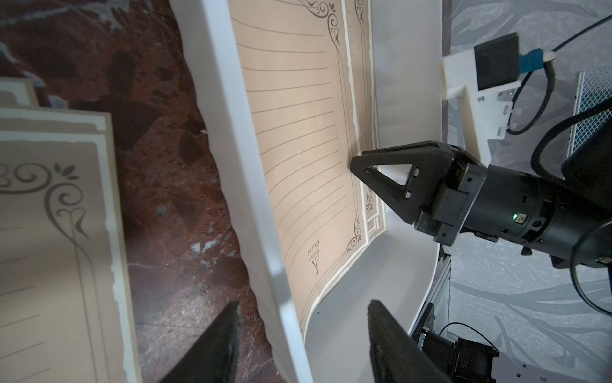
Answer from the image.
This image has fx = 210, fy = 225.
Prompt: Is the spot at 552,367 nearer the camera than the spot at 93,110, or is it the reverse?
Response: spot at 93,110

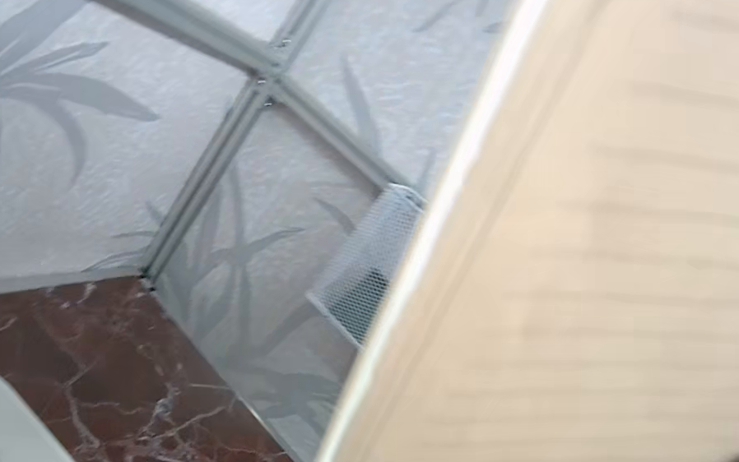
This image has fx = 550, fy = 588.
Prompt: Is the spot at 519,134 nearer the camera than the spot at 604,232, or is it the reverse?
Response: spot at 519,134

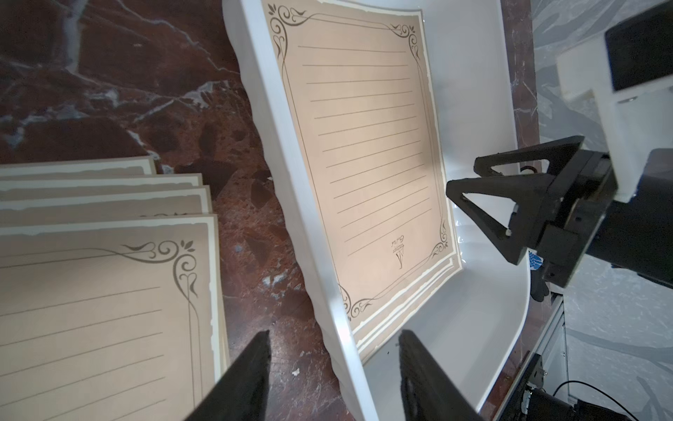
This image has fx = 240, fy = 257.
Prompt: Is the spot at 473,298 nearer the camera than the spot at 215,291, or is it the reverse?
Response: spot at 215,291

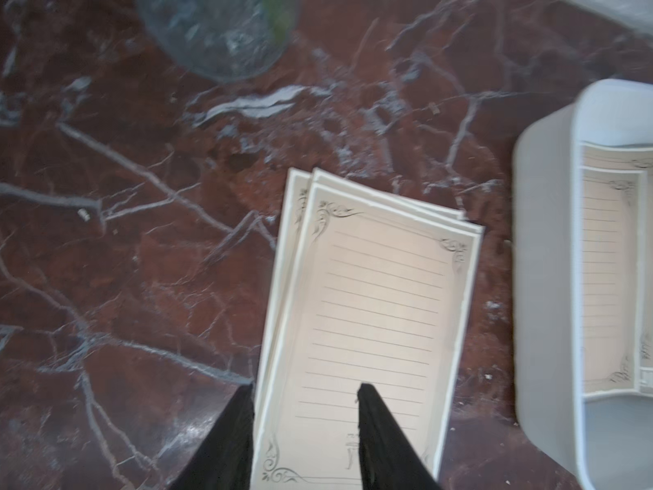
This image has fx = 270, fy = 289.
Prompt: Is the spot at 315,119 nearer the camera than the spot at 61,191, or is it the reverse?
Response: spot at 61,191

